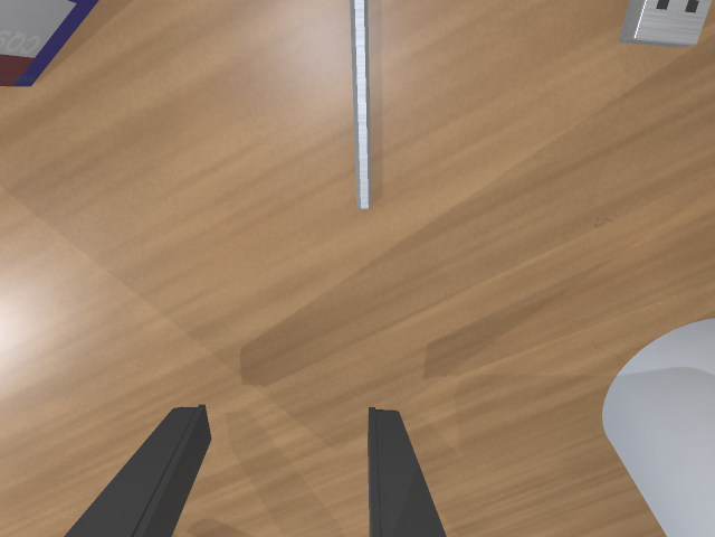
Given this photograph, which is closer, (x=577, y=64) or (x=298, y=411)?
(x=577, y=64)

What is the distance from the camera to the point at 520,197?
8.9 centimetres

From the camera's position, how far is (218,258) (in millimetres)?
91

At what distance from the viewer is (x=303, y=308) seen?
9.7cm

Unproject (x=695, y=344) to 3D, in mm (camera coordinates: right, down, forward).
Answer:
(81, 18, 98)

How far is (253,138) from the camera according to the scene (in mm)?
82

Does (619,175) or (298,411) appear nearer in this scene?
(619,175)

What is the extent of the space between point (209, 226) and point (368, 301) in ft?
0.130

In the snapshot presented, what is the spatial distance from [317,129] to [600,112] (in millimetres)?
57

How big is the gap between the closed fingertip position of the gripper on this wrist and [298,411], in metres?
0.014

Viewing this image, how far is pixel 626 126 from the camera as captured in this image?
84mm

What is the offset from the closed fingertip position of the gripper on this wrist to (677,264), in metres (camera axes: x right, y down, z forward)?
(0.093, -0.037, 0.001)

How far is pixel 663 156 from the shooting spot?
3.42 inches

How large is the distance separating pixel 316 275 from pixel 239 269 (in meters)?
0.017

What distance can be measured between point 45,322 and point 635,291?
0.463 feet

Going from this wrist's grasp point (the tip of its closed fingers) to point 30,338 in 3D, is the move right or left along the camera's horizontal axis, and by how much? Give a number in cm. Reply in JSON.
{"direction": "left", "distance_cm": 6.1}

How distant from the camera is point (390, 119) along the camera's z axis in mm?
81

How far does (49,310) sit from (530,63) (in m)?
0.116

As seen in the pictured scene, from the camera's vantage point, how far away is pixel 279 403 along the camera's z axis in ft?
0.355

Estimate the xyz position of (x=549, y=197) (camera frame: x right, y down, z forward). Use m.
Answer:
(0.042, -0.016, 0.089)

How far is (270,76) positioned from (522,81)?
49 mm

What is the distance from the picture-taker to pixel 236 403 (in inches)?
4.23

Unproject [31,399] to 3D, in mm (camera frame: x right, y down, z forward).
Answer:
(-83, 33, 104)
